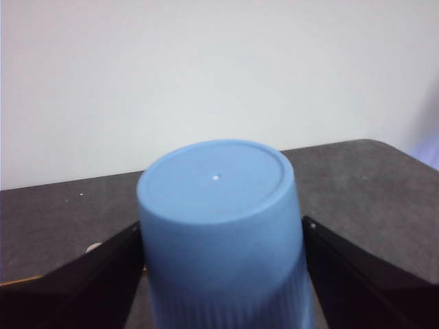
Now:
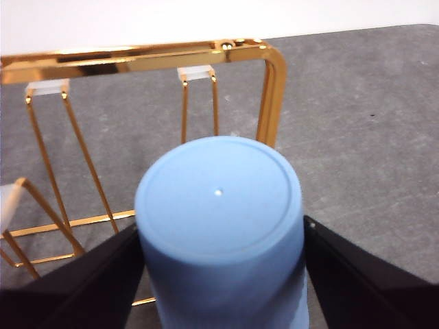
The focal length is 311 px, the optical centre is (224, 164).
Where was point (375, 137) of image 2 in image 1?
hidden
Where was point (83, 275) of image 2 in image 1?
on the gripper
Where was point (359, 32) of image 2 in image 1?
[313, 149]
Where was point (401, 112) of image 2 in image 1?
[348, 226]
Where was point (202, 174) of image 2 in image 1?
moved
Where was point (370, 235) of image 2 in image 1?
out of view
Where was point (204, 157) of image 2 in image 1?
moved
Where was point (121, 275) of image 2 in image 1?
on the gripper
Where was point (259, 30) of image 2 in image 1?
hidden
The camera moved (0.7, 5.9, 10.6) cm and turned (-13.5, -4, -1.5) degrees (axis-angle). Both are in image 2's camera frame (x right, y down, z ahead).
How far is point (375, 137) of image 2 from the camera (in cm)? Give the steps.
In image 1: hidden, so can't triangulate
Depth by eye: about 39.6 cm
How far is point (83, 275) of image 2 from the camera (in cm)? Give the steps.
In image 1: it moves with the camera, so can't triangulate
Depth by eye: about 8.6 cm
